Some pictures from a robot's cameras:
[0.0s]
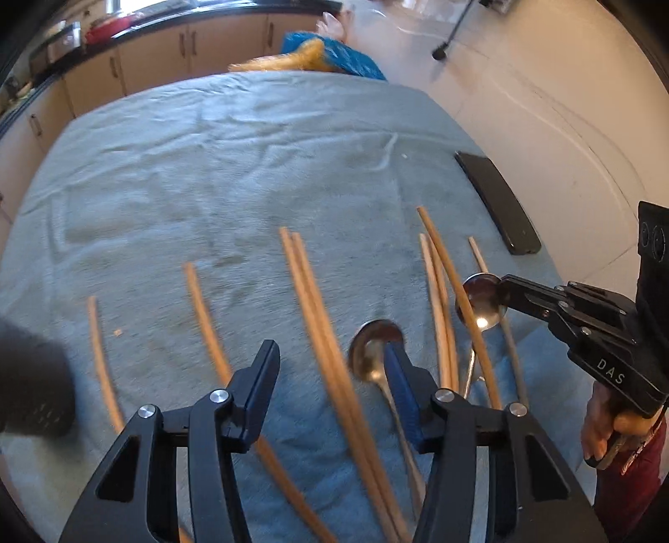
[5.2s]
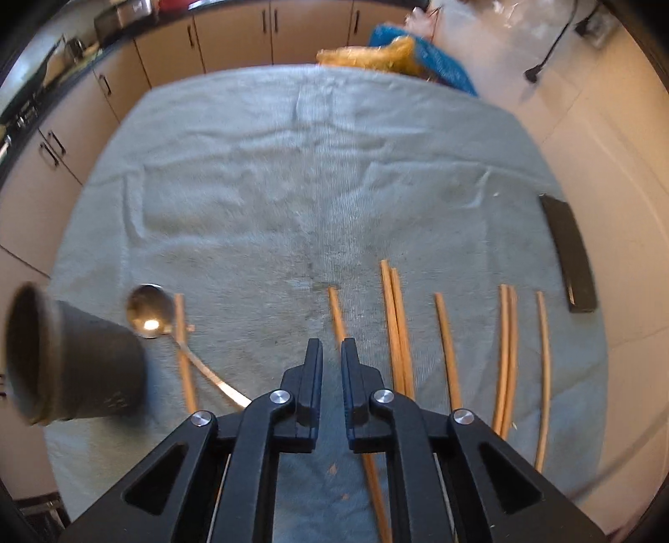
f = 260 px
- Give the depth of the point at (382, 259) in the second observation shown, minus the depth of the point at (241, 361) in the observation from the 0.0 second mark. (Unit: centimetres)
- 5.7 centimeters
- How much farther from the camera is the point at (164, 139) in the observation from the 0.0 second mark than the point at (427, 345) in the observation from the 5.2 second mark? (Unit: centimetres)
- 3.0 centimeters
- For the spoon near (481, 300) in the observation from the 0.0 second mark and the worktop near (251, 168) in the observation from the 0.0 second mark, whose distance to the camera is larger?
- the worktop
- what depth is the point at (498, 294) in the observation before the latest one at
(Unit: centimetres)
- 14.7 centimeters
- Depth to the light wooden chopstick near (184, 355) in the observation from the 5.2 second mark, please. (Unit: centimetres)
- 15.7 centimeters
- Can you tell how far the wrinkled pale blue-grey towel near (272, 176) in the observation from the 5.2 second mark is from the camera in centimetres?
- 21.6 centimeters
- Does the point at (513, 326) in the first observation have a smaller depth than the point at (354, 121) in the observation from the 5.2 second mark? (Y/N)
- Y
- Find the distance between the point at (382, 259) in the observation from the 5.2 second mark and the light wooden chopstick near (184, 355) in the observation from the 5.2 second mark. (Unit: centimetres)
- 16.7 centimeters
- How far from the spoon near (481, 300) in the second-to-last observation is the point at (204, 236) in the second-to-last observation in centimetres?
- 20.1 centimeters
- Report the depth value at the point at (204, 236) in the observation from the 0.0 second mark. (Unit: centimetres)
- 17.0 centimeters
